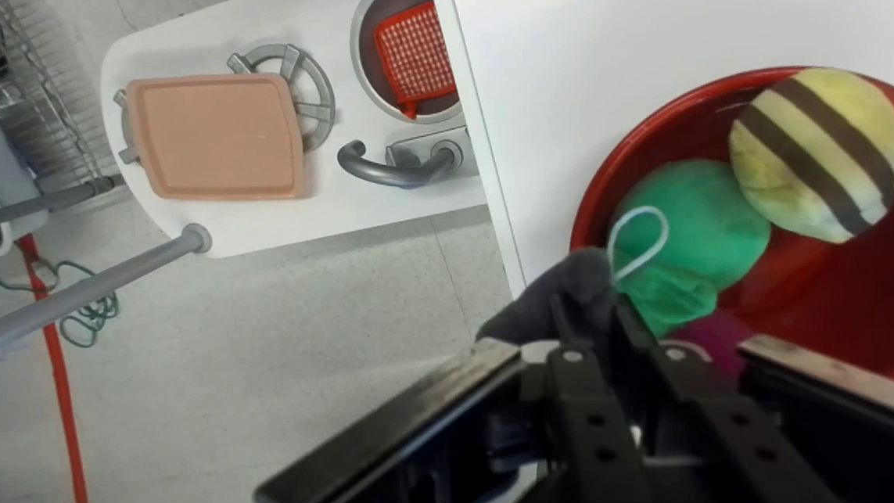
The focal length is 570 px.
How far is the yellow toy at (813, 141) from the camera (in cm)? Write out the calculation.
Actual span ≈ 5.9 cm
Edges: (775, 83), (870, 227)
Span in the image = sqrt((870 - 775)^2 + (227 - 83)^2) = 173 px
Distance = focal length * actual span / span in the image = 570 * 5.9 / 173 = 19.4 cm
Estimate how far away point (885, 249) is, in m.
0.257
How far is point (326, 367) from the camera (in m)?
1.369
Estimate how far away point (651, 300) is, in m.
0.221
